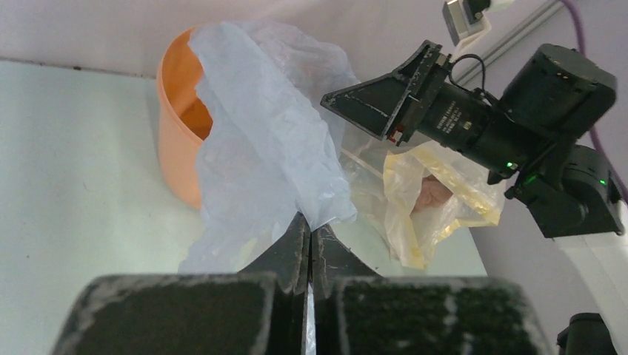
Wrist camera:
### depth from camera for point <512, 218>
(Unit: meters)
Point <512, 218> has a depth from the camera of 0.832 meters.

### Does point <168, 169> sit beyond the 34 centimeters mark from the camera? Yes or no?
yes

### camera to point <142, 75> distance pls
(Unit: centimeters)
The estimated depth of point <142, 75> from the camera is 63.7 centimeters.

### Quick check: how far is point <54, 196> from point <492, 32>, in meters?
As the crow flies, point <54, 196> to point <492, 32> is 0.992 meters.

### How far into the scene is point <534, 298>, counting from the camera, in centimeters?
The depth of point <534, 298> is 78.9 centimeters.

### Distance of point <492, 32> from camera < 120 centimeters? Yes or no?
yes

